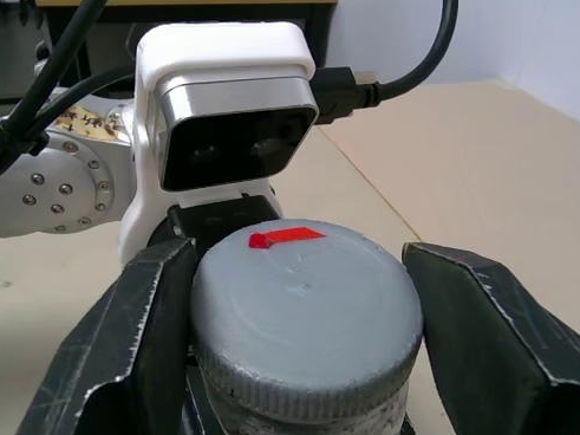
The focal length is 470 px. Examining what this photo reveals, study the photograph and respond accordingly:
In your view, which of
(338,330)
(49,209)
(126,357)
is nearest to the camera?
(126,357)

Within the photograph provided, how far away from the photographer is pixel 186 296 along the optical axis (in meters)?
0.091

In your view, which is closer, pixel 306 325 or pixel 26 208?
pixel 306 325

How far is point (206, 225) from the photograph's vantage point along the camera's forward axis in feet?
0.500

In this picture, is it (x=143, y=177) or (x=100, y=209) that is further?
(x=100, y=209)

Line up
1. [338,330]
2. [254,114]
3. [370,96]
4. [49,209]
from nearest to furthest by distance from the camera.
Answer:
[338,330] < [254,114] < [370,96] < [49,209]

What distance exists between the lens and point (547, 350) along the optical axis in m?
0.064

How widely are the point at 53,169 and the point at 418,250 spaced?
16.9 cm

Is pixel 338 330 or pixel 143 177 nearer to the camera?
pixel 338 330

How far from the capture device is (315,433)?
3.12 inches

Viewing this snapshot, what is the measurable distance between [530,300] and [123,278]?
0.063 metres

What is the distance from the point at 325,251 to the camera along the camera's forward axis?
10.0 cm

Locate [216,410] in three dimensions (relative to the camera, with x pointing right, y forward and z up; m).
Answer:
(-0.014, 0.087, -0.036)

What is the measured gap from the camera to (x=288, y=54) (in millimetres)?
125

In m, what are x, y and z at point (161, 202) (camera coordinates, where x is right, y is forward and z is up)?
(-0.045, 0.161, 0.005)

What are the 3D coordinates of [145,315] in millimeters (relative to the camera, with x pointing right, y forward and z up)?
(-21, 67, -14)

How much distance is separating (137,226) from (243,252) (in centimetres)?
8.4

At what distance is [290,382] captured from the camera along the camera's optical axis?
0.247 ft

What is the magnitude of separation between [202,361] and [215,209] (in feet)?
0.263

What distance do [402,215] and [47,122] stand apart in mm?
375

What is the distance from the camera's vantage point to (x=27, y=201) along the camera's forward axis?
0.211 m

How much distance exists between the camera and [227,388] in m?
0.080

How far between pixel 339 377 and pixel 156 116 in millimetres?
85
